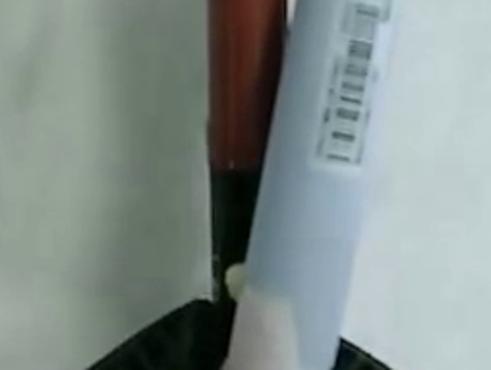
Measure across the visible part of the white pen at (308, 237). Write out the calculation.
Actual size ≈ 1.3 cm
Edge pixels: (253, 227), (356, 247)
Size in the image = √((356 − 253)² + (247 − 227)²) = 105 px
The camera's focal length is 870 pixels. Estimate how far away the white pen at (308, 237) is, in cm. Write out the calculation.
Depth = focal length × actual size ÷ size in the image = 870 × 1.3 ÷ 105 = 10.8 cm
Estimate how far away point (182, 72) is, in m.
0.134
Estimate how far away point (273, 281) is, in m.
0.109
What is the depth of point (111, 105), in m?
0.134
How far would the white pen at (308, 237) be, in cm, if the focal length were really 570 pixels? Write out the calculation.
Depth = focal length × actual size ÷ size in the image = 570 × 1.3 ÷ 105 = 7.1 cm
